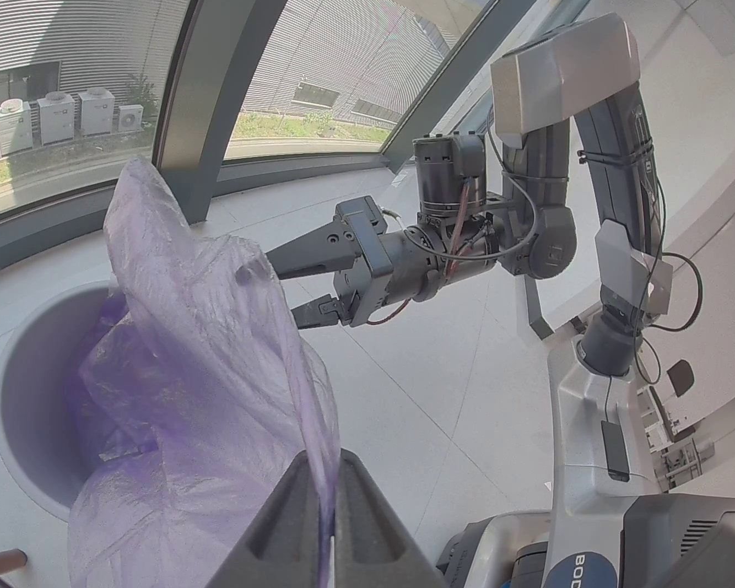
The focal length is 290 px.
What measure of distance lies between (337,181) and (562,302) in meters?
1.422

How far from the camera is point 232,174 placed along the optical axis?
72.9 centimetres

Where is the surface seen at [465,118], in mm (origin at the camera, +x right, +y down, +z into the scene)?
(809, -1367, 2051)

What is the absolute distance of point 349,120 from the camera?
115.8 cm

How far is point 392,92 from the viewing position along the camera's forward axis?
1.246m

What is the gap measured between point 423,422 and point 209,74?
0.871 meters

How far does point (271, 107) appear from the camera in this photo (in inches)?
29.76

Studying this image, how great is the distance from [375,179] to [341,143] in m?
0.309

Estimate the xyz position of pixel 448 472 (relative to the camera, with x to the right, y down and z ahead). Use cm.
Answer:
(21.3, 43.2, 63.1)

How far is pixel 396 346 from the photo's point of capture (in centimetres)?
78.4

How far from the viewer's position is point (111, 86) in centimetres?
32.3

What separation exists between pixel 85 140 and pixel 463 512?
3.819 ft

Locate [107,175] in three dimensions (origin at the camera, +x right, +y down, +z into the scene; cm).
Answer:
(-55.2, -27.2, 44.1)

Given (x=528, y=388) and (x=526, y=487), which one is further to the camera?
(x=528, y=388)

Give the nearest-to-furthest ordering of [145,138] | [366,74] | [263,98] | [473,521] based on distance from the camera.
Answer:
[145,138]
[473,521]
[263,98]
[366,74]

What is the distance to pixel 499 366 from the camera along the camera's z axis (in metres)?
1.098

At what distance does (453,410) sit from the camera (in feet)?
2.542

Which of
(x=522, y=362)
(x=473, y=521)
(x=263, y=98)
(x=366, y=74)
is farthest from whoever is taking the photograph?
(x=522, y=362)

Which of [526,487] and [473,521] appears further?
[526,487]

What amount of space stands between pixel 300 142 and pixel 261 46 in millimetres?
661

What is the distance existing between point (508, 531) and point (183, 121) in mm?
939

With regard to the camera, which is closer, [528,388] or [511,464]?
[511,464]

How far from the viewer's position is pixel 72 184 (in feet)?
1.232
